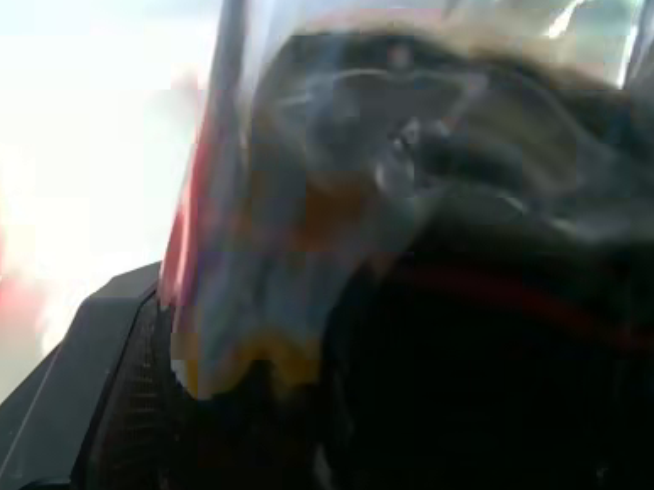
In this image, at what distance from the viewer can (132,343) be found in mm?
69

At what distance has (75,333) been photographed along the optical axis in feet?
0.234

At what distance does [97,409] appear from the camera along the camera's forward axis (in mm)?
63

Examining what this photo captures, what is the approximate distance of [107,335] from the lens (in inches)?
2.77

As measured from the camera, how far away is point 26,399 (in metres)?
0.064

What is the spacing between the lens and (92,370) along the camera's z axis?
0.066m

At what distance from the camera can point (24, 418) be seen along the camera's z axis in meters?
0.062

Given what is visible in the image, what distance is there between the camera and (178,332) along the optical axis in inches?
2.51
